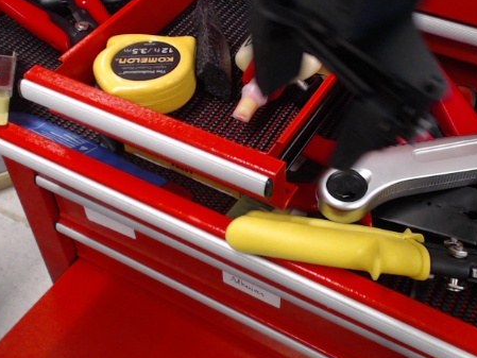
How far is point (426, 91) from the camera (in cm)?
22.2
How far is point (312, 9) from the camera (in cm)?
23.7
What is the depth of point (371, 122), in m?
0.238
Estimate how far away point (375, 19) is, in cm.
23.1
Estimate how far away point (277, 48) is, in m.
0.280
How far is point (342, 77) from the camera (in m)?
0.254
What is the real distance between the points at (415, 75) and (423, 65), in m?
0.006
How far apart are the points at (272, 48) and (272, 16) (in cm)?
2.0
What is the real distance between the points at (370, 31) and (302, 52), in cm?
6.7
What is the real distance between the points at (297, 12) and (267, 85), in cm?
4.5
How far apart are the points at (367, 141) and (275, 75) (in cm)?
6.9
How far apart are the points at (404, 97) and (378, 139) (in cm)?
2.2
